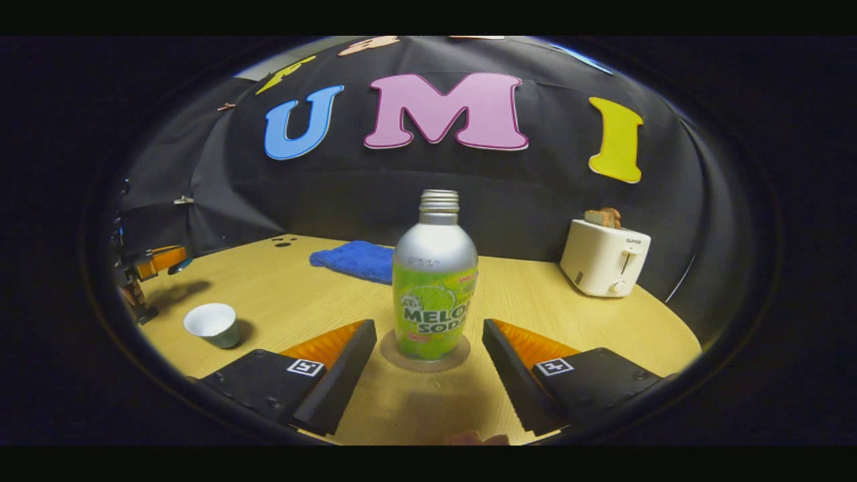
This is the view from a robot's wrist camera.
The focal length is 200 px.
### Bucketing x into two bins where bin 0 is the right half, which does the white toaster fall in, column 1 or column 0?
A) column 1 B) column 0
B

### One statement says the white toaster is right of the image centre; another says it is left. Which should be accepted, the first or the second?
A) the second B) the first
B

